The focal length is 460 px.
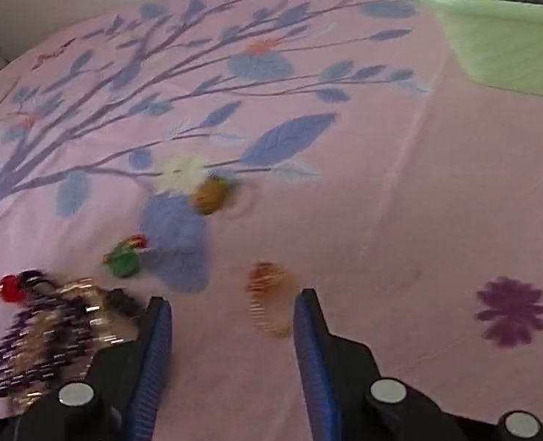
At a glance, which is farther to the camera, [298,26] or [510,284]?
[298,26]

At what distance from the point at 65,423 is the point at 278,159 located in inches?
6.85

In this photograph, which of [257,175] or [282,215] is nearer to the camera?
[282,215]

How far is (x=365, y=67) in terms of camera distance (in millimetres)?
259

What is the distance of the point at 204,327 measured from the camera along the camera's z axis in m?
0.170

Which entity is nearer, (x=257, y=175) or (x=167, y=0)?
(x=257, y=175)

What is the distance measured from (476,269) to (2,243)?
26.5 cm

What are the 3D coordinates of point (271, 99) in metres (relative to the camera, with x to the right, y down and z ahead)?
(0.001, -0.072, 0.264)

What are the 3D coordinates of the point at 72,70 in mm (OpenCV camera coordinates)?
(-215, -163, 440)

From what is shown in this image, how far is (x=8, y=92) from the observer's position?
47.5 centimetres

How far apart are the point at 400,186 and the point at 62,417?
0.514 ft

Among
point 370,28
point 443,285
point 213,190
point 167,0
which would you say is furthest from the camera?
point 167,0

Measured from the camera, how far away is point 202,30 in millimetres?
390

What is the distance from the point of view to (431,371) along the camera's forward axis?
13.1cm

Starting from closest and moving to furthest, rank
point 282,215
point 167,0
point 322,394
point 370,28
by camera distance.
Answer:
point 322,394, point 282,215, point 370,28, point 167,0

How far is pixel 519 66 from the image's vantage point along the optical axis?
0.188 m

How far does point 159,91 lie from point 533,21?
0.255 m

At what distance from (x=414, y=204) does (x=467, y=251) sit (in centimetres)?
3.2

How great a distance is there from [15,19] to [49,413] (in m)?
0.738

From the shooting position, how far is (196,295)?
0.596ft

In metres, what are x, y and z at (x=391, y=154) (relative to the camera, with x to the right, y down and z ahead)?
(0.055, -0.030, 0.202)

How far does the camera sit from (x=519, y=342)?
0.126m

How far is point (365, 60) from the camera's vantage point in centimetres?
26.5
